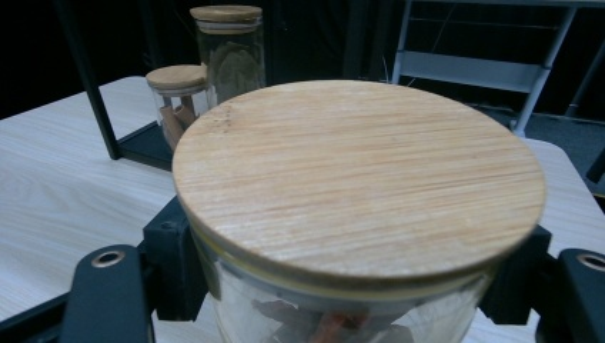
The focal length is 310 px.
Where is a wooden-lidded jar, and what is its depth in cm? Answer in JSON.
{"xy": [360, 189], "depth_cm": 6.0}
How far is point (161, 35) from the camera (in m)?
1.523
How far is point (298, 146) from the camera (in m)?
0.071
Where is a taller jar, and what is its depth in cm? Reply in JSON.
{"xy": [230, 25], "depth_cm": 27.9}
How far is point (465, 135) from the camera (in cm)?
7.7
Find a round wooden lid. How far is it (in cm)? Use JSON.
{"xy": [174, 76], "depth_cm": 33.2}
